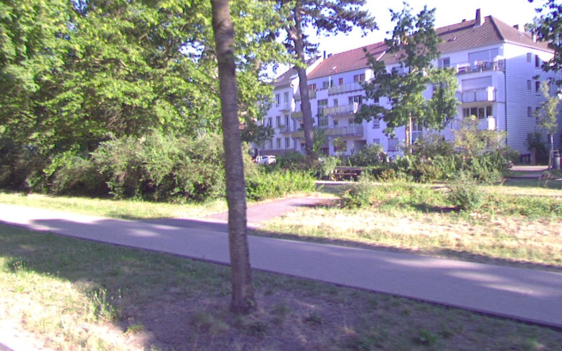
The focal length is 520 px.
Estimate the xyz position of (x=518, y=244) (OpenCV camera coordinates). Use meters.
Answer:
(3.30, 0.94, 7.01)

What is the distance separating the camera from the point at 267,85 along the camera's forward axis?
853 inches

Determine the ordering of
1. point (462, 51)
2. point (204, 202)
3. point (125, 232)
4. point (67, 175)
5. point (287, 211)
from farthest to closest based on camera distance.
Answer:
point (462, 51)
point (67, 175)
point (204, 202)
point (287, 211)
point (125, 232)

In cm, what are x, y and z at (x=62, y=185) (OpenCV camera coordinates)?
(-806, 34, 2021)

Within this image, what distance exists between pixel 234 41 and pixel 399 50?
140 feet

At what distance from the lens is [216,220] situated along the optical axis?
11.8m

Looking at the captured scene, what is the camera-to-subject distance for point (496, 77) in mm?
48372

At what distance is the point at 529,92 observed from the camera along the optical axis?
5201 centimetres

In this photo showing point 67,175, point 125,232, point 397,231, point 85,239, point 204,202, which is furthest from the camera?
point 67,175

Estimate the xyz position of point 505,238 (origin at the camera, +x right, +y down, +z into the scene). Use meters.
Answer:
(3.31, 0.90, 7.45)

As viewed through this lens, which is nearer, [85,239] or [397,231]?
[397,231]

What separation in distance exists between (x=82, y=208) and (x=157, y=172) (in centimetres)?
287

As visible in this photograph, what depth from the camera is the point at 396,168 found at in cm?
2731

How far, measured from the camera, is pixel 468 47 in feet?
172

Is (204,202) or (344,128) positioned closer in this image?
(204,202)

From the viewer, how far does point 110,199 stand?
1781 cm

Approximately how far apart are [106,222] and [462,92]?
152 ft

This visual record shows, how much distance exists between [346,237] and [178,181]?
25.4ft

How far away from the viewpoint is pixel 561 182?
18.4m

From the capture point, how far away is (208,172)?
46.0ft

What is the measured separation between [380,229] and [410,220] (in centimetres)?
70

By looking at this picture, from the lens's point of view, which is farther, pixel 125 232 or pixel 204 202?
pixel 204 202

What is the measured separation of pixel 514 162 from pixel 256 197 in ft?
53.3
